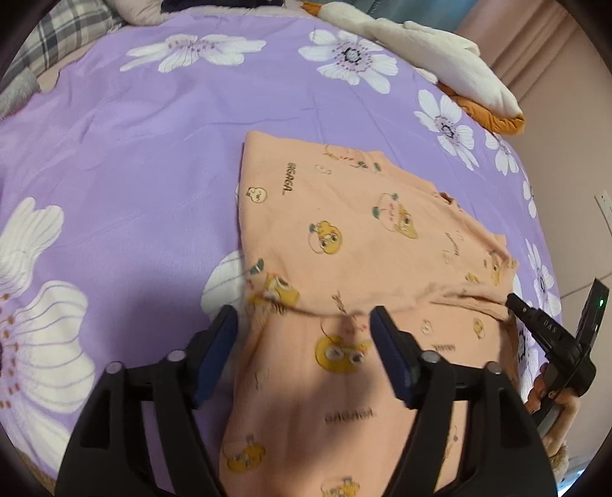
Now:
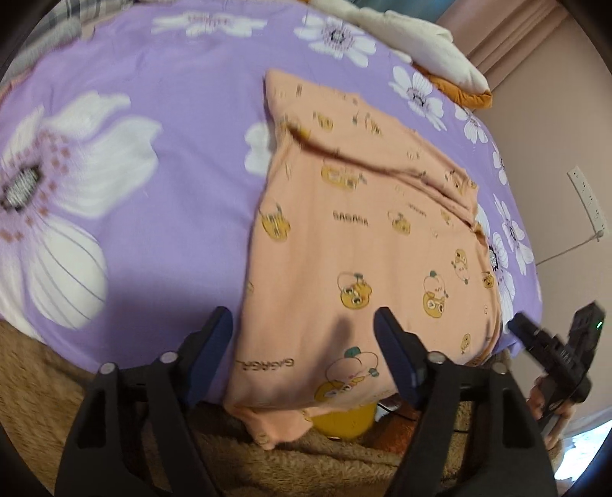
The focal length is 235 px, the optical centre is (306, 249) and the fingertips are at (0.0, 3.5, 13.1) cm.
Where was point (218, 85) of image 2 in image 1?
[170, 178]
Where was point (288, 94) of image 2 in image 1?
[271, 195]
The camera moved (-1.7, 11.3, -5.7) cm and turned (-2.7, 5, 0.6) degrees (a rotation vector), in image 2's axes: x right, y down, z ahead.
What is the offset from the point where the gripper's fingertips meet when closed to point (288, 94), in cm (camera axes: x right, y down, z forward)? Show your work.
Same point in image 1: (271, 195)
Lens distortion: too large to triangulate
Estimated depth: about 19.6 cm
Right of the camera: about -1.8 cm
Down from the camera: about -15.4 cm
From the fingertips = (right, down, depth) - fingertips = (-1.8, -15.4, 19.6) - (0.0, 3.5, 13.1) = (-1.8, -18.9, 6.5) cm
Would the fingertips close on that exact spot? no
